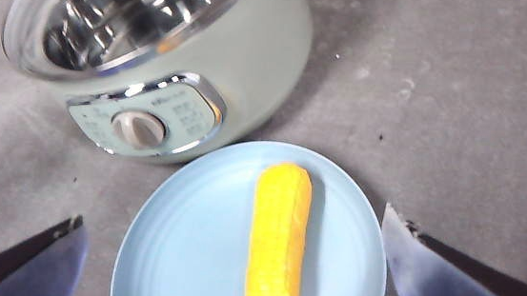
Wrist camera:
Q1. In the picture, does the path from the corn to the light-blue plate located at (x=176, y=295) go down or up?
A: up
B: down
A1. B

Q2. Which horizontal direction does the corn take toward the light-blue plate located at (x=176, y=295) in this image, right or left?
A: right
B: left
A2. B

